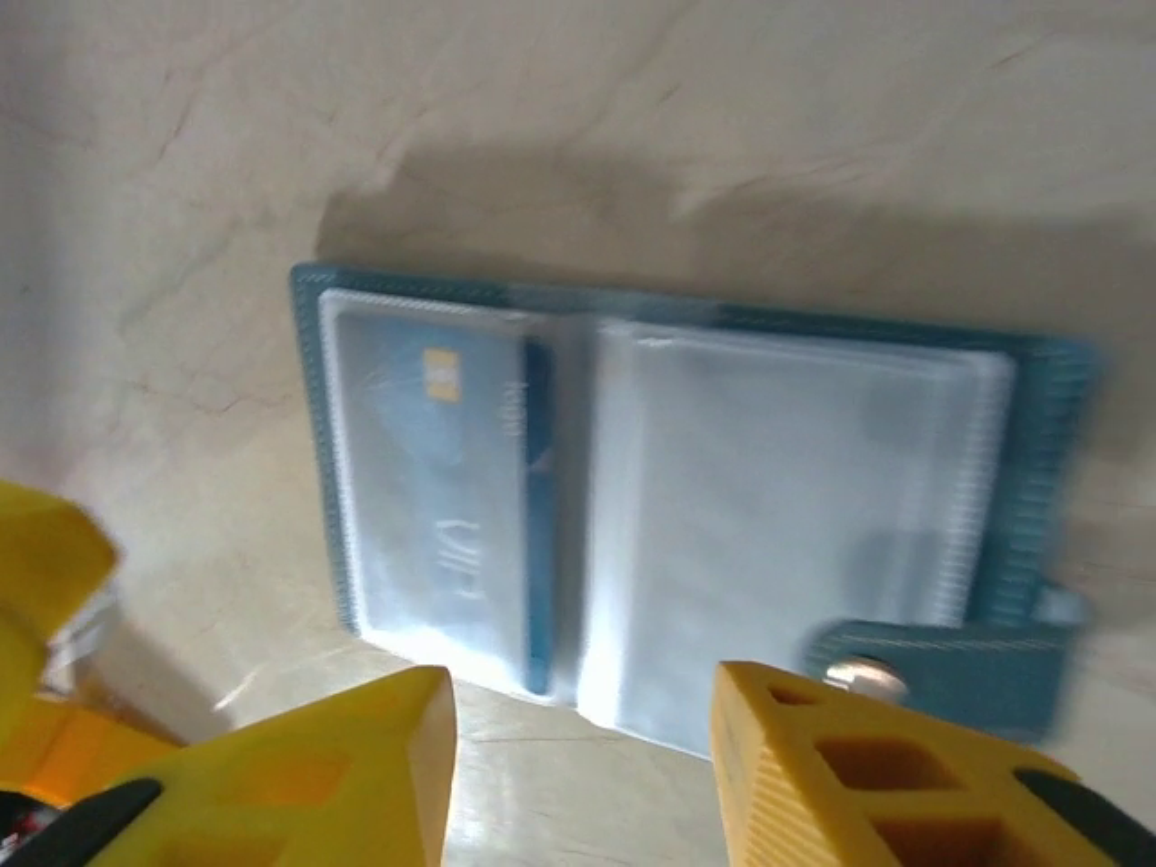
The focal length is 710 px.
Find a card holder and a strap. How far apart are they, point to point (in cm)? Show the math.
Card holder: pixel (945, 425), depth ≈ 11.3 cm
Strap: pixel (988, 678), depth ≈ 12.2 cm
Offset in the image plane ≈ 4.5 cm
Depth offset = 12.2 - 11.3 = 0.9 cm
Distance = √(offset in the image plane² + depth offset²) = √(4.5² + 0.9²) = 4.6 cm
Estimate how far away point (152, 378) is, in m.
0.208
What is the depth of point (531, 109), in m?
0.132
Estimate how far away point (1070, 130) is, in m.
0.100
